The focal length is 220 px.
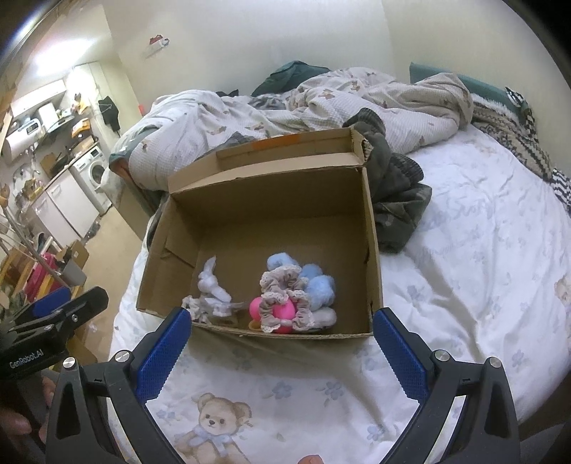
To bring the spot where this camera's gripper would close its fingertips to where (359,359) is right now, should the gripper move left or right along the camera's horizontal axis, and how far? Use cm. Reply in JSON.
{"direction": "right", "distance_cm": 7.7}

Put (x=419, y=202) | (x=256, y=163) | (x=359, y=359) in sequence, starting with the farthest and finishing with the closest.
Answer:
(x=256, y=163), (x=419, y=202), (x=359, y=359)

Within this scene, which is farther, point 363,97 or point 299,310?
point 363,97

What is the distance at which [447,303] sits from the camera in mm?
224

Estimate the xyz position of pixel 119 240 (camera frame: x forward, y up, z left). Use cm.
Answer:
(154.1, 6.2, 145.4)

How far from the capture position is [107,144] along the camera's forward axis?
208.5cm

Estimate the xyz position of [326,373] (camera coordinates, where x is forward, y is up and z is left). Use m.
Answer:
(0.218, -0.143, -0.048)

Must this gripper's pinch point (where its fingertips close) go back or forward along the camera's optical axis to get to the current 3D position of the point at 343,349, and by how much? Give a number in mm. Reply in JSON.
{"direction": "forward", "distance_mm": 82}

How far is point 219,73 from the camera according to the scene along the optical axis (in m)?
1.192

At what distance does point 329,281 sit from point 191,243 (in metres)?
0.238

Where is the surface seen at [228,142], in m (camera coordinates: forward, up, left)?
(0.469, 0.250, 0.132)

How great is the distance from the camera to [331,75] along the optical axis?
1.052 metres

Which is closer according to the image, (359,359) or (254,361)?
(359,359)

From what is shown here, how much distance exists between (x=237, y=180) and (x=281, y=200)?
0.069 m

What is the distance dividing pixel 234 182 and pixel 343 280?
0.191m

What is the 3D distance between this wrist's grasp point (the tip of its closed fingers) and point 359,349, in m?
0.132

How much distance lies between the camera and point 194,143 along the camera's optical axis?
0.541 meters

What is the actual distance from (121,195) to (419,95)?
123.9 cm

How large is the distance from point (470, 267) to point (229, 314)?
13.70 inches

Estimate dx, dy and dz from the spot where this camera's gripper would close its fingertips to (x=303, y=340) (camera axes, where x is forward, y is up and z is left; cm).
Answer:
(10.7, -7.0, -2.2)

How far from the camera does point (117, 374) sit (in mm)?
51

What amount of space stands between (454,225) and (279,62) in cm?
160.4

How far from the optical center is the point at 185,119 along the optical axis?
0.614 meters

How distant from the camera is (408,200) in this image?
0.287 metres

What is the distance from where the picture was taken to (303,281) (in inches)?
9.31

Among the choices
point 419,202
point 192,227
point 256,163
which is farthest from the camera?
point 256,163
